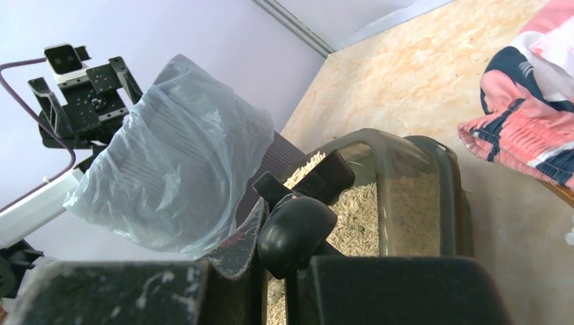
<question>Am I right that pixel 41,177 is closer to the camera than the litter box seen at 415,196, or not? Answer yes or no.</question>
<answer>no</answer>
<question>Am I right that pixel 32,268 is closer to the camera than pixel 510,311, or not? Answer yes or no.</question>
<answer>no</answer>
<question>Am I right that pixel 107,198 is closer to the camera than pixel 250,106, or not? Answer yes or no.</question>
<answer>yes</answer>
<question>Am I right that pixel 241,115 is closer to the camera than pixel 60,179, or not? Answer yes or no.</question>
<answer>yes</answer>
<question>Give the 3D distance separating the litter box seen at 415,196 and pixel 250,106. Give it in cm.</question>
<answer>26.2 cm</answer>
